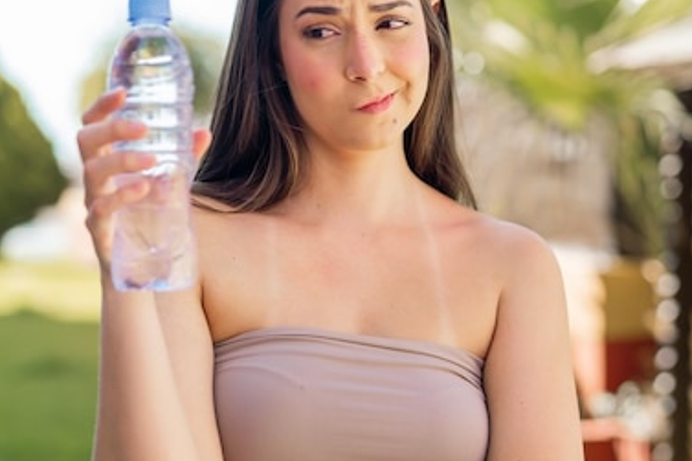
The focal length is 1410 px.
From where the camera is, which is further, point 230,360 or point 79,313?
point 79,313

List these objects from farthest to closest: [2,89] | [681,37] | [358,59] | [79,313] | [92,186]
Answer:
[2,89] > [79,313] > [681,37] > [358,59] > [92,186]

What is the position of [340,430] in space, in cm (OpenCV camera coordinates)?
(-1, 26, 182)

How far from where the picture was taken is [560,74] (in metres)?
7.29

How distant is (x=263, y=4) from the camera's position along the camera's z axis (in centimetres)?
189

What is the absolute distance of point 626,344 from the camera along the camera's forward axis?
818 centimetres

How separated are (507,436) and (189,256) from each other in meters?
0.49

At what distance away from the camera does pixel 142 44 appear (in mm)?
1699

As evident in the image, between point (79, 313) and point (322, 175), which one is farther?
point (79, 313)

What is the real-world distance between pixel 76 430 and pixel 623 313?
338 cm

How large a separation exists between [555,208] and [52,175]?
1425cm

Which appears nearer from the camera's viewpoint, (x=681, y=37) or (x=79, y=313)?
(x=681, y=37)

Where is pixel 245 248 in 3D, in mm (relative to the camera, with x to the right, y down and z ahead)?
(-136, 25, 1903)

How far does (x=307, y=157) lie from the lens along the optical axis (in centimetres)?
197

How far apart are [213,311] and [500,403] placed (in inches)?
15.7

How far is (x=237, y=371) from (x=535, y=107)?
20.6 feet

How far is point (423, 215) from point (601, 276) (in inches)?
244

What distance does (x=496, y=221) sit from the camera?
80.1 inches

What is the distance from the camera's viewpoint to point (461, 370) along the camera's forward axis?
1.89m

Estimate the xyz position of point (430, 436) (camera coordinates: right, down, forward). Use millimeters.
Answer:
(110, 267, 1836)

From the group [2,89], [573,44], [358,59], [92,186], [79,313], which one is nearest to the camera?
[92,186]

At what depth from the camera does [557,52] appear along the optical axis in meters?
7.44

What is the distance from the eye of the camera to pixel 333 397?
1827 millimetres
